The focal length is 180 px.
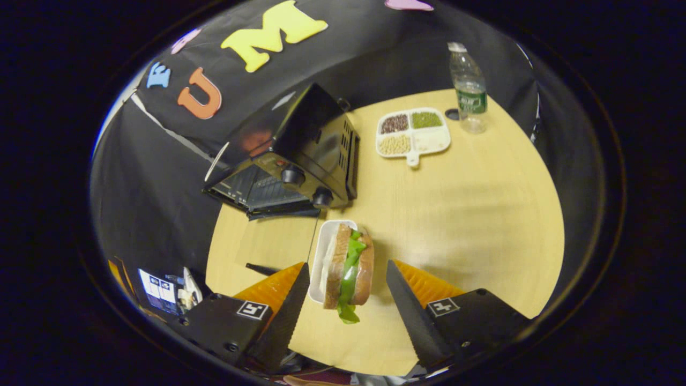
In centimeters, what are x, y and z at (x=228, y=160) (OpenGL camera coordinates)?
(-23.8, 8.5, -29.0)

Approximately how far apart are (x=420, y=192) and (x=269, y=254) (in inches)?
14.92

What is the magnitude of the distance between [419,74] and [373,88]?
0.17 metres

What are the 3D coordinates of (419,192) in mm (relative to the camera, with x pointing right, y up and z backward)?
(127, 7, -270)

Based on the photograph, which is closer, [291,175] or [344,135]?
[291,175]

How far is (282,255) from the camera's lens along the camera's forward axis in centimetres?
36.0

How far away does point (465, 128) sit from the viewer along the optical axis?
25.9 centimetres

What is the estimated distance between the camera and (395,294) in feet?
0.35

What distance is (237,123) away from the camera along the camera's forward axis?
0.61m

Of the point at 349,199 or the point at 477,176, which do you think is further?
the point at 349,199

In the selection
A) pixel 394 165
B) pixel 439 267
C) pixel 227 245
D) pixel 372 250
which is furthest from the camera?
pixel 227 245

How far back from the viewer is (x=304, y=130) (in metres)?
0.24

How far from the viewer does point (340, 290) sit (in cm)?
14.0

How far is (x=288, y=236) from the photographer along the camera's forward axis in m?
0.38

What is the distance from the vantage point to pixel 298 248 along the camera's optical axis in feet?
1.13

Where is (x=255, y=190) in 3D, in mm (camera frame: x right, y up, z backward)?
(-270, 21, -483)

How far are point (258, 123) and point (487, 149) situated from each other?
18.34 inches

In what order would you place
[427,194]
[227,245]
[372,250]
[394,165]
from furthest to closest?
[227,245]
[394,165]
[427,194]
[372,250]

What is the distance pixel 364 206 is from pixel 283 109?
0.823ft

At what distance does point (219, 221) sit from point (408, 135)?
938 mm

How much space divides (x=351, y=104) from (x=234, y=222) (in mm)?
687

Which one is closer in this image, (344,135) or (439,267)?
(439,267)

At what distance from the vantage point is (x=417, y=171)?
0.948ft
